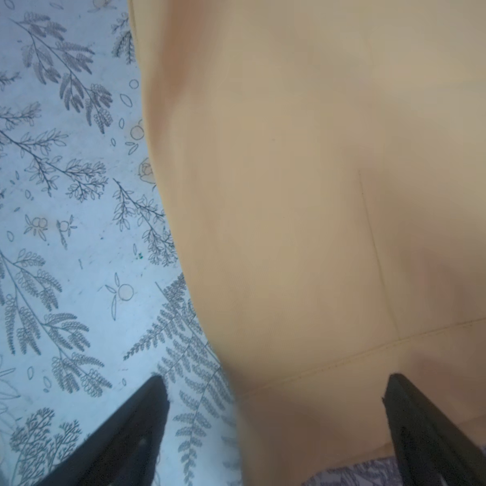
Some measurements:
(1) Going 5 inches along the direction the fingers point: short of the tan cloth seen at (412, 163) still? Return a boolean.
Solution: False
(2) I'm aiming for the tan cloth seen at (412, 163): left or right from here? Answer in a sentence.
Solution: Relative to the gripper, the tan cloth seen at (412, 163) is on the right.
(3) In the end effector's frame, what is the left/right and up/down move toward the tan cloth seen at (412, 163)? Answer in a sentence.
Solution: Aligning the claw with the tan cloth seen at (412, 163) in the gripper's own frame takes 2.8 inches right and 2.2 inches up.
